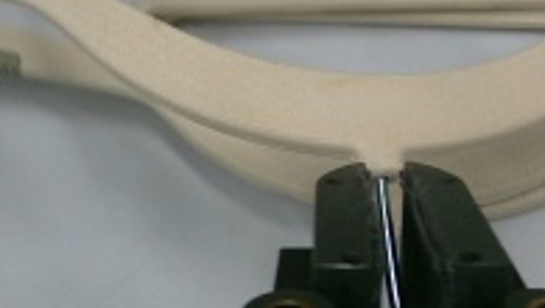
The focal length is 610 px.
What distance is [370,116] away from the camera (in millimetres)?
98

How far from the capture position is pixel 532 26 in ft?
0.566

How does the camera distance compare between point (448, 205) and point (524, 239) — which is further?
point (524, 239)

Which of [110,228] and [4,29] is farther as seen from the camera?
[4,29]

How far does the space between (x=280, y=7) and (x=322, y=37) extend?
0.69 inches

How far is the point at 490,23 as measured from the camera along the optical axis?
6.84 inches

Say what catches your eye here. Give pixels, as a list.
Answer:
- wire hook [389, 253]

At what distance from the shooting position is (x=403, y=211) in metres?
0.091

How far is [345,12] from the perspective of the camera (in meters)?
0.183

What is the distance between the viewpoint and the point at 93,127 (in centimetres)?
17.2

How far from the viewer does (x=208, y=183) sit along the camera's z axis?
0.157m

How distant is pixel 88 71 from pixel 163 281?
0.221ft

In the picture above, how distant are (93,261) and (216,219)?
3.1 cm

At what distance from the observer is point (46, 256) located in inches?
5.98

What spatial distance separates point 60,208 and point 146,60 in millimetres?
74

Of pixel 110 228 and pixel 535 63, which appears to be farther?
pixel 110 228

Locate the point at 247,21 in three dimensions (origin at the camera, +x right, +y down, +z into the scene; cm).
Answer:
(-0.7, -4.0, 18.6)

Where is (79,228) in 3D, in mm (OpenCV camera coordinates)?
(-47, 19, 155)
